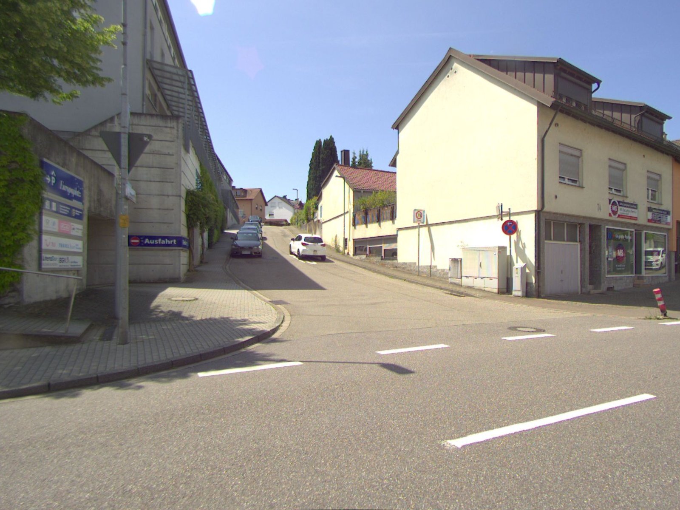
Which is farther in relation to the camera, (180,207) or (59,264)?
(180,207)

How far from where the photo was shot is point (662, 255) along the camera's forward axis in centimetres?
2234

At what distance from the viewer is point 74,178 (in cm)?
1099

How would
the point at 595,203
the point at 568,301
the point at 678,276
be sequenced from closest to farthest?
the point at 568,301 < the point at 595,203 < the point at 678,276

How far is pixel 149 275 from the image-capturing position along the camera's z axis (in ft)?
52.1

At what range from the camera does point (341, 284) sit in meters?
16.5

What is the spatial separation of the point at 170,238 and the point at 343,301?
7.60m

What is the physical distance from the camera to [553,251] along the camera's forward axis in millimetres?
16683

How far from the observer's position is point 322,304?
474 inches

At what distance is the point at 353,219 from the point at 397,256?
5.10 meters

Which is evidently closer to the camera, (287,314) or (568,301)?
(287,314)

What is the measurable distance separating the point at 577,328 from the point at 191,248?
1847cm

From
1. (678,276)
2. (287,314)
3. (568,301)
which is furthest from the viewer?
(678,276)

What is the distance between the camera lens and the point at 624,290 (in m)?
17.8

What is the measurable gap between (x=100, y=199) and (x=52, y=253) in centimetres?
393

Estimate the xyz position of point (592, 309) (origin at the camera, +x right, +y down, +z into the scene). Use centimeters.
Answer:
(799, 164, 1295)

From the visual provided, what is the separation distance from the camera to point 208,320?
9.57 m

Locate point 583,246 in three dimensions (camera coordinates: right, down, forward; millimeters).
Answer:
(10407, -359, 17525)

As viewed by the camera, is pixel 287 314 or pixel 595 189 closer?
pixel 287 314

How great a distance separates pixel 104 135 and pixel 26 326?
3442 mm

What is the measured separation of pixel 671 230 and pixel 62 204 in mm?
27985

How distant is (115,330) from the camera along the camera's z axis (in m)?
8.40

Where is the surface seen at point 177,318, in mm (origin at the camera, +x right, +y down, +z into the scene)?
(-3720, 1404, 9746)
